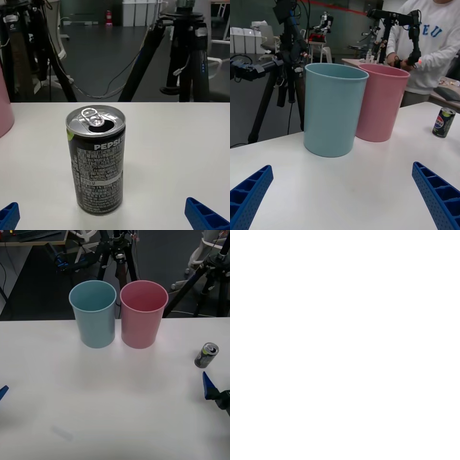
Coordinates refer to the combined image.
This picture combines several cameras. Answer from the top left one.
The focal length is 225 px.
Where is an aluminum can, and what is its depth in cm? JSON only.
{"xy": [96, 167], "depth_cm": 19.5}
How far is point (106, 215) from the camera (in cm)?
23.5
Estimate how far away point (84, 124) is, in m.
0.193
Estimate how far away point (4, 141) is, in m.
0.350
